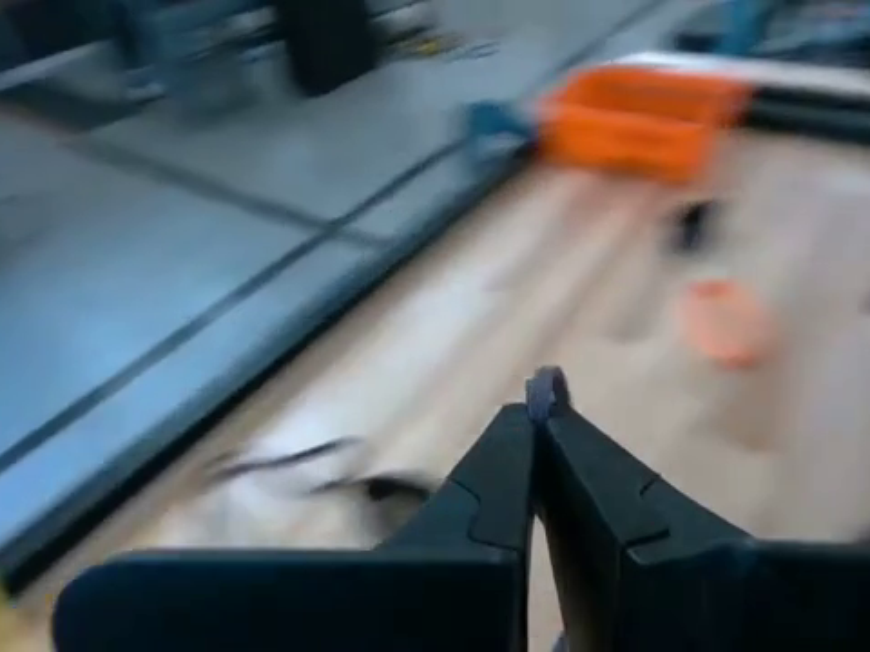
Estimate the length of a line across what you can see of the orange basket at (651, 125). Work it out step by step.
Real size: about 15.6 cm
Opposite edges: (543, 104), (719, 133)
Apparent size = sqrt((719 - 543)^2 + (133 - 104)^2) = 178 px
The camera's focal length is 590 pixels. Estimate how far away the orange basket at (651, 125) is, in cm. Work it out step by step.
Distance from the camera = focal length * real size / apparent size = 590 * 15.6 / 178 = 51.7 cm
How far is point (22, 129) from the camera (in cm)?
319.0
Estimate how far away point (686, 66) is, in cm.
69.1
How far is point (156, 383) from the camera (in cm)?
167.8
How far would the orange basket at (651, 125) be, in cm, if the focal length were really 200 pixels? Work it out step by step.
Distance from the camera = focal length * real size / apparent size = 200 * 15.6 / 178 = 17.5 cm
